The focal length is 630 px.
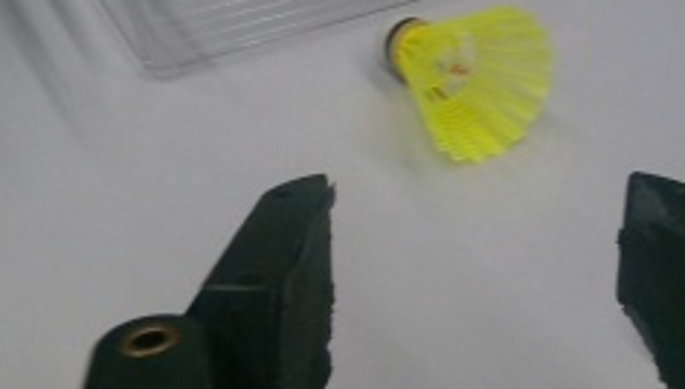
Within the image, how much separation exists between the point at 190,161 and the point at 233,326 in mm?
197

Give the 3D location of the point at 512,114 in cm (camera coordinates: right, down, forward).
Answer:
(7.2, -3.4, 25.9)

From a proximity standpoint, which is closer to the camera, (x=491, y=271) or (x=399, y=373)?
(x=399, y=373)

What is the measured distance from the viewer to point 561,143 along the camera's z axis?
0.274 m

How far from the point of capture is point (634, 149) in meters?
0.272

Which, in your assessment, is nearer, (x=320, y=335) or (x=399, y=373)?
(x=320, y=335)

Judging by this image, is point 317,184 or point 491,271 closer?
point 317,184

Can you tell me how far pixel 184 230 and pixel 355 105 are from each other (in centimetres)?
9.6

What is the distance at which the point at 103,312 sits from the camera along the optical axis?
8.37 inches

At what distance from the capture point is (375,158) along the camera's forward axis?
26.4cm

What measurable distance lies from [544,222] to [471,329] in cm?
5.9

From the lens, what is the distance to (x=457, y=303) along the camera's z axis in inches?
8.55

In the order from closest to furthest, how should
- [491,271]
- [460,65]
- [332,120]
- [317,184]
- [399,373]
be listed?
[317,184] → [399,373] → [491,271] → [460,65] → [332,120]

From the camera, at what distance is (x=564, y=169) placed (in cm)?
26.3

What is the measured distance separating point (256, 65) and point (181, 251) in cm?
11.0

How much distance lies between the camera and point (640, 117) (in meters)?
0.289

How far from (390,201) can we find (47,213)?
0.405ft

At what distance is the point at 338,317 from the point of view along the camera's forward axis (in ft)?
0.697

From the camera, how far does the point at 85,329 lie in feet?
0.684

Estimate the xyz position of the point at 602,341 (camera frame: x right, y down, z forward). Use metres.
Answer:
(0.089, 0.050, 0.207)

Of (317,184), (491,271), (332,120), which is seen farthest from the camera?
(332,120)

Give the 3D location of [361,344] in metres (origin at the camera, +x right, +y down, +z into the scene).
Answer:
(0.007, 0.048, 0.206)
